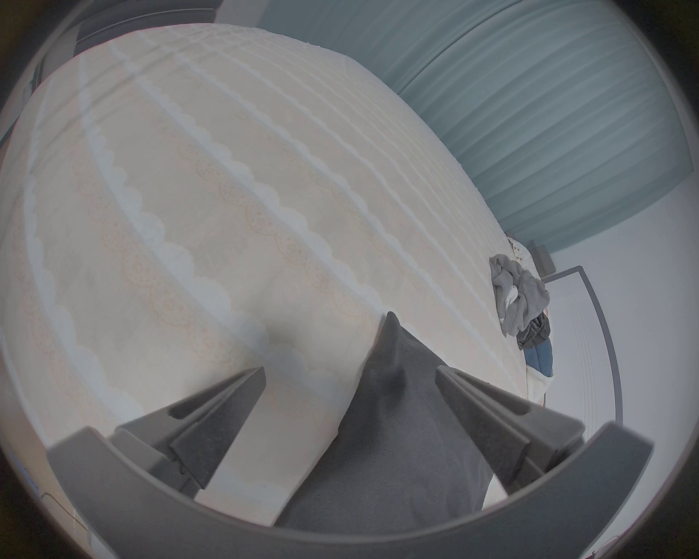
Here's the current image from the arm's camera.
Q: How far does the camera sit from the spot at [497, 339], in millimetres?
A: ~313 millimetres
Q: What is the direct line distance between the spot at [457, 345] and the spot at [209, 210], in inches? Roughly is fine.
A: ~11 inches
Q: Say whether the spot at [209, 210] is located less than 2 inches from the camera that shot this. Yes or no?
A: no
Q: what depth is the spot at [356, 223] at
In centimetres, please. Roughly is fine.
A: ~17 centimetres
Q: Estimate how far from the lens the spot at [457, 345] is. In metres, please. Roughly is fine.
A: ~0.21 metres
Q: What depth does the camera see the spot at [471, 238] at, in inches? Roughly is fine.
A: ~15 inches
